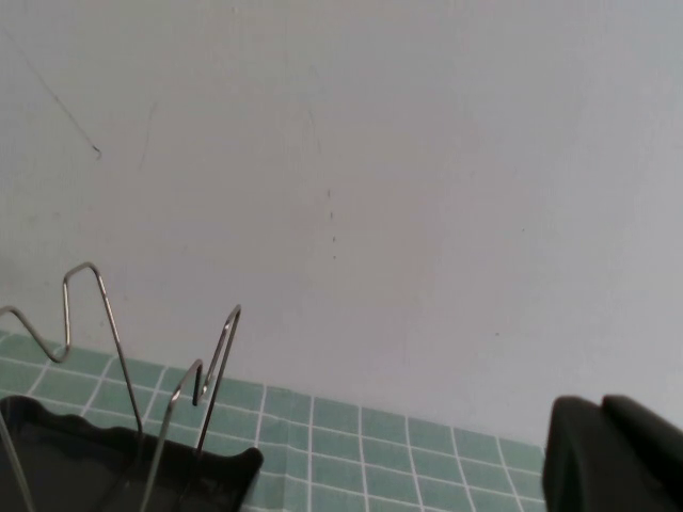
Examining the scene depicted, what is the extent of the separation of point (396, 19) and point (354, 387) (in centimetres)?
35.3

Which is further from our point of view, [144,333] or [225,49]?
[144,333]

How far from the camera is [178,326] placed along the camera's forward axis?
633mm

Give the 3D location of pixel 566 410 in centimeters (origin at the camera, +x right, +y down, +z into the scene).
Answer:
(3.8, 2.4, 11.0)

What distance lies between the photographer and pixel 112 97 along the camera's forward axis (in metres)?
0.546

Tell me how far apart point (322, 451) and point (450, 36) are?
0.372m

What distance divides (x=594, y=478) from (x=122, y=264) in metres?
0.571

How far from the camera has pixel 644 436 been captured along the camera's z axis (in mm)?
98

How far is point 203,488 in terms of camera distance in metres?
0.500

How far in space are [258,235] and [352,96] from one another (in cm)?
15.2

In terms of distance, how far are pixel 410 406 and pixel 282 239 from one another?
22.5 centimetres

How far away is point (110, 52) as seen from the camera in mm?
531

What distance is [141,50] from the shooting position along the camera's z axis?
53.0 centimetres

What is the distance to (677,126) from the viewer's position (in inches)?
21.95

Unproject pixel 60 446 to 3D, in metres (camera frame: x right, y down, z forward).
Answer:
(-0.214, 0.135, 0.501)

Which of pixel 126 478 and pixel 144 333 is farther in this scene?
pixel 144 333

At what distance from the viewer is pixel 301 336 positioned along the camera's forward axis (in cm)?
63.9

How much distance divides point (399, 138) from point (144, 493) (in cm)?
34.9

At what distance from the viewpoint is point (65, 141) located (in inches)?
22.08

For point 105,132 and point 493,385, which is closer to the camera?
point 105,132

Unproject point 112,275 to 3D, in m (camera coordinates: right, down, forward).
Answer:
(-0.213, 0.005, 0.611)
